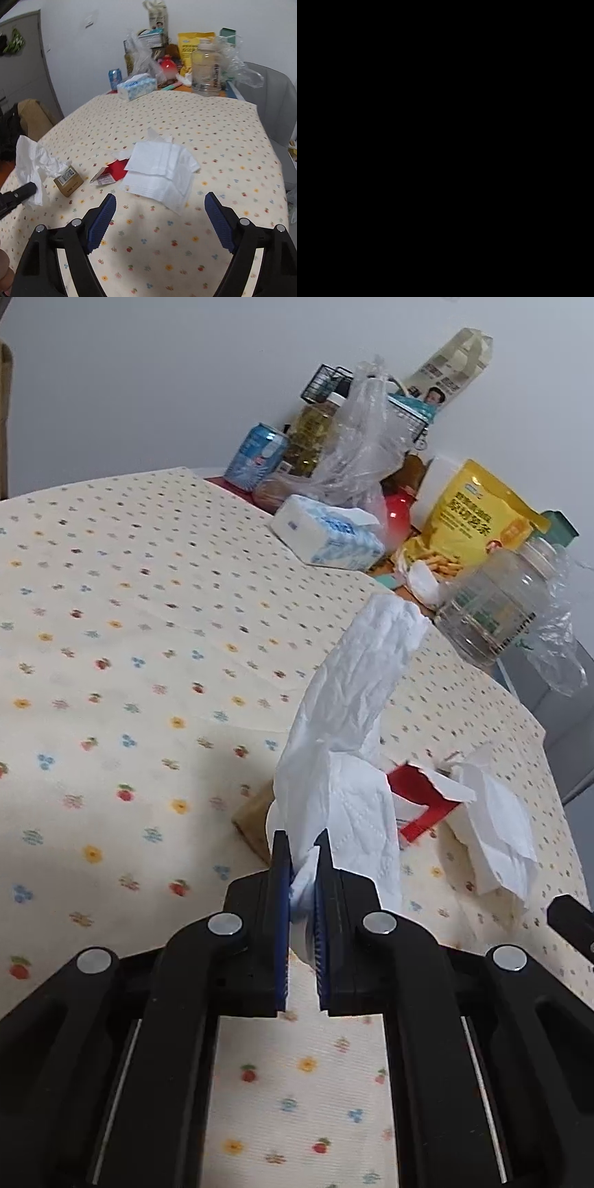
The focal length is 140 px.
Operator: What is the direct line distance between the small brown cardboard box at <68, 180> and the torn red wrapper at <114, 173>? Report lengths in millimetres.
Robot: 83
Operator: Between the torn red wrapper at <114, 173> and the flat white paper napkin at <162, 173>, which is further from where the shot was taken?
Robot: torn red wrapper
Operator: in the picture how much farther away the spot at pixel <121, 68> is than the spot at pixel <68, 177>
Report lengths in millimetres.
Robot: 781
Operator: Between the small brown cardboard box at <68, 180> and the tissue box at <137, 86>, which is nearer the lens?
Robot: small brown cardboard box
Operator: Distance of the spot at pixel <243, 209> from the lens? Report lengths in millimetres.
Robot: 150
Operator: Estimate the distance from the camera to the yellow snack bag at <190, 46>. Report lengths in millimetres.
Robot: 557
